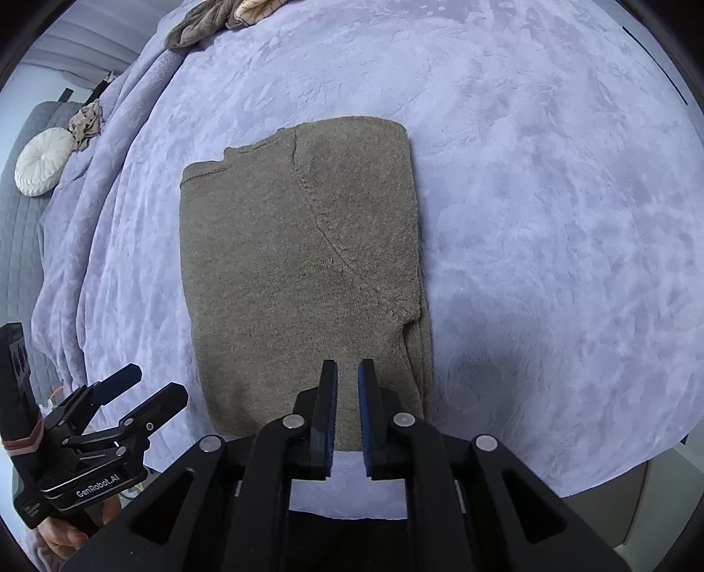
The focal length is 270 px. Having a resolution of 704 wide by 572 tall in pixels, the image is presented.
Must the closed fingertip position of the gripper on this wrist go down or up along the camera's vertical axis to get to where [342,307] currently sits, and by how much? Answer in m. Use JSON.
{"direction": "up", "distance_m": 0.031}

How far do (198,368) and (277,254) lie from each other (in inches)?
5.45

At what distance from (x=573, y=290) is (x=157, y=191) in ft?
1.683

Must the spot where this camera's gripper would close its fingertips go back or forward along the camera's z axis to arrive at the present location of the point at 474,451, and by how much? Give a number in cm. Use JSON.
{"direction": "back", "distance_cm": 6.8}

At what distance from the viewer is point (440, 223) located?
18.1 centimetres

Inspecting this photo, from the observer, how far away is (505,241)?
16.2cm

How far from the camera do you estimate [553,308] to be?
15.1 cm

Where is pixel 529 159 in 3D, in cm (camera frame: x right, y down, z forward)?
(14.2, -10.9, 15.3)

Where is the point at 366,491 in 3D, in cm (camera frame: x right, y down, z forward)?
(1.9, 17.2, 19.8)

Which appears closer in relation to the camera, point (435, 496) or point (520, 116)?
point (435, 496)

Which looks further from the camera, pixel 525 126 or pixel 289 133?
pixel 289 133

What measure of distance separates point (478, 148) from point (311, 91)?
0.604 ft

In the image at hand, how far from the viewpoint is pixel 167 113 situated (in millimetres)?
327

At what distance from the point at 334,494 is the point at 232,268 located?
8.95 inches

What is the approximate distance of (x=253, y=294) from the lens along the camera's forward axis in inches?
7.86

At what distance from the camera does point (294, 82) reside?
230mm

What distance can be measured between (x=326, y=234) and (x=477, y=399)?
159mm

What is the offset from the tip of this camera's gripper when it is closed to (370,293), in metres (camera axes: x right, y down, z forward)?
(0.015, -0.041, 0.044)

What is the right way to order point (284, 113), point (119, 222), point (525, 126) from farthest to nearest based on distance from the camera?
point (119, 222)
point (284, 113)
point (525, 126)

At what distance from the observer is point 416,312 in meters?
0.165

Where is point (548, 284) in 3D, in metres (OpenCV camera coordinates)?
(0.143, -0.011, 0.152)

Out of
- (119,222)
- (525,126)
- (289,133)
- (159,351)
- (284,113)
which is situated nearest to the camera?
(525,126)

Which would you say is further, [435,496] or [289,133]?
[289,133]

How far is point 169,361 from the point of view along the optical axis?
0.293 m

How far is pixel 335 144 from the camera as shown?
0.183 m

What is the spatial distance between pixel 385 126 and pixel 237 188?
140 mm

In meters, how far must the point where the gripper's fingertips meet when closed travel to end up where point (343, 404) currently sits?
0.064
